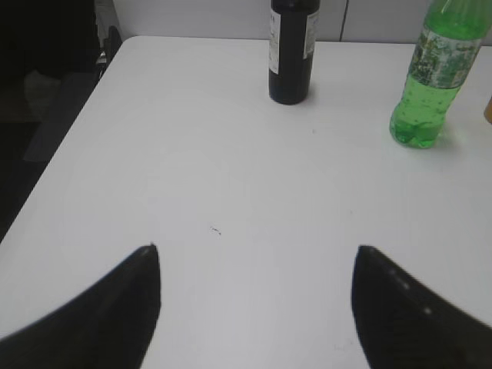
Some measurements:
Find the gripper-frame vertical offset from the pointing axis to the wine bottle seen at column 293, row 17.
The gripper should go 3.5 inches up.
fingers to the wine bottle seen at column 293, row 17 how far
It's 15.0 inches.
